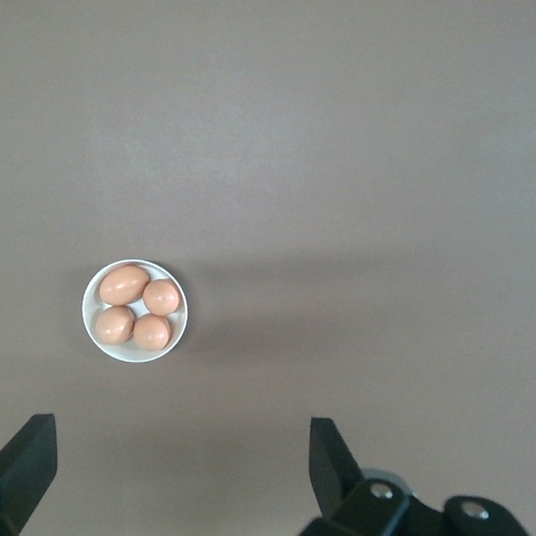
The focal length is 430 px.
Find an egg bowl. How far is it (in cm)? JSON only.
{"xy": [127, 352], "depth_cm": 50.2}
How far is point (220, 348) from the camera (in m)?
0.537
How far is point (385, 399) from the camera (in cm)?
54.0
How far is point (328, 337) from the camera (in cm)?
53.2
